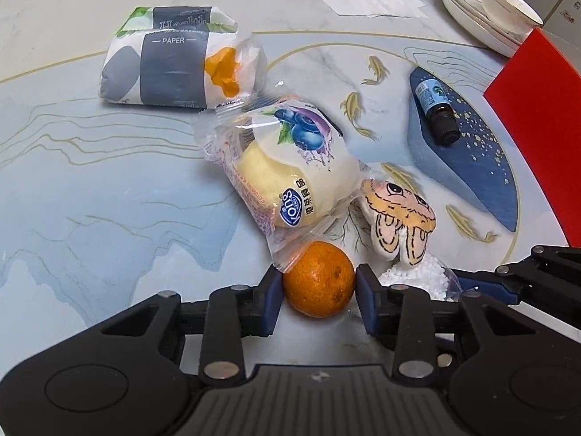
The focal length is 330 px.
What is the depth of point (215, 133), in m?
0.167
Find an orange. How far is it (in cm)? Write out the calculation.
Pixel: (319, 279)
Opposite edges: (298, 312), (344, 252)
Apparent span = sqrt((344 - 298)^2 + (312 - 252)^2) = 76 px
True span ≈ 3.4 cm
Depth = focal length * true span / apparent span = 330 * 3.4 / 76 = 14.8 cm
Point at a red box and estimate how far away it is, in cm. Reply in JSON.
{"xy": [575, 146], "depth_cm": 24.3}
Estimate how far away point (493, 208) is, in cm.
24.8
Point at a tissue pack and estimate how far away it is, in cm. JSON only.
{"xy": [172, 66], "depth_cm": 18.4}
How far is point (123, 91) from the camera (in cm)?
18.4
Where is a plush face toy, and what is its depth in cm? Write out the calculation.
Pixel: (400, 221)
Opposite edges: (360, 209), (428, 236)
Apparent span = sqrt((428 - 360)^2 + (236 - 209)^2) = 73 px
True span ≈ 4.2 cm
Depth = focal length * true span / apparent span = 330 * 4.2 / 73 = 19.0 cm
